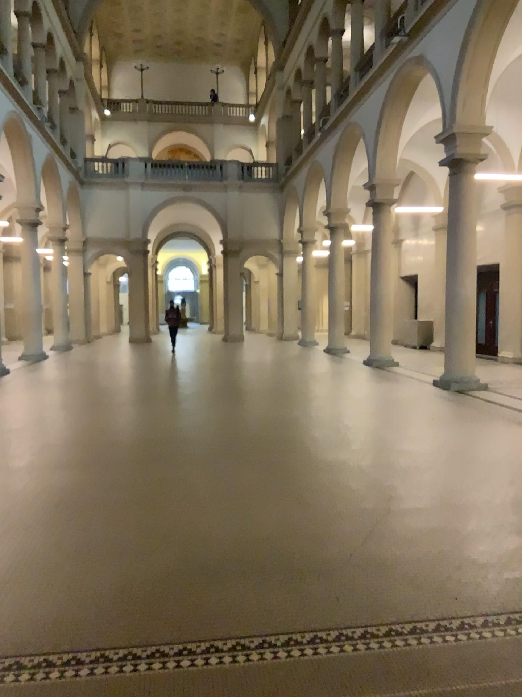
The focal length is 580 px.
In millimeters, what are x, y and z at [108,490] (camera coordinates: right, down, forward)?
(-1236, 1219, 4762)

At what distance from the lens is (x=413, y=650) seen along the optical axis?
2615 millimetres

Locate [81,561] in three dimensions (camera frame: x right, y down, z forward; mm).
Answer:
(-1075, 1325, 3510)

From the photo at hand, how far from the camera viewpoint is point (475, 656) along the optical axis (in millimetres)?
2570

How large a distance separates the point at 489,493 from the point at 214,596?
2570 millimetres

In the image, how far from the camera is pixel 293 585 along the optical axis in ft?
10.5

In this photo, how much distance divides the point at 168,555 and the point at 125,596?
0.51 m

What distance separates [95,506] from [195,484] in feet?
2.81

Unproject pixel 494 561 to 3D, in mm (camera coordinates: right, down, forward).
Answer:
(1412, 1320, 3498)

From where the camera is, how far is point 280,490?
4.74 meters

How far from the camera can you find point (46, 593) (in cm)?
313

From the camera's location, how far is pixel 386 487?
478 cm

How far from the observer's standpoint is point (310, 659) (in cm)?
256

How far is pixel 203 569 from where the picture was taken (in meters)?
3.41

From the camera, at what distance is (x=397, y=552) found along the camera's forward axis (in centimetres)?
361
